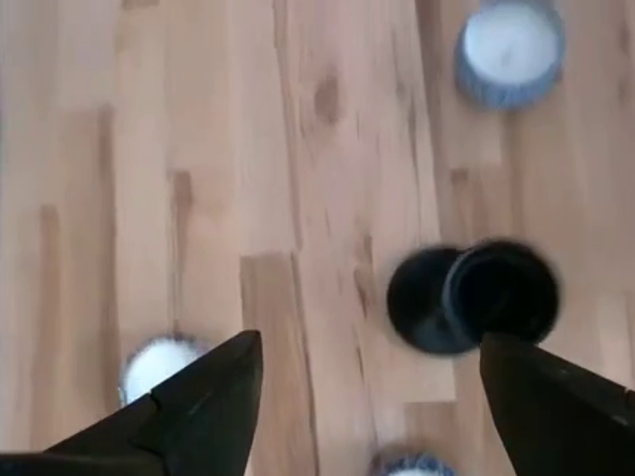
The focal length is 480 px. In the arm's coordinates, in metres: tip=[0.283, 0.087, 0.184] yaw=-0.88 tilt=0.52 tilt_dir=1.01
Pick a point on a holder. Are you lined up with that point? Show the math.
Holder: at (471, 296)
Going straight down, the gripper lands at: (408, 339)
Offset right in the image ≈ 0.024 m
Offset up in the image ≈ 0.015 m
Image right, in the arm's axes = (cos(yaw), sin(yaw)) = (cos(-0.88), sin(-0.88)) = (0.637, -0.771)
Image up, in the arm's axes = (-sin(yaw), cos(yaw)) = (0.771, 0.637)
Move = offset right * image right + offset up * image up = 0.024 * (0.637, -0.771) + 0.015 * (0.771, 0.637) = (0.027, -0.009) m
Goal = tip + move = (0.283, 0.087) + (0.027, -0.009) = (0.310, 0.078) m
Distance to move = sqrt(0.027^2 + (-0.009)^2) = 0.028 m
Lined up (within 0.02 m)? 0.028 >= 0.02, so no
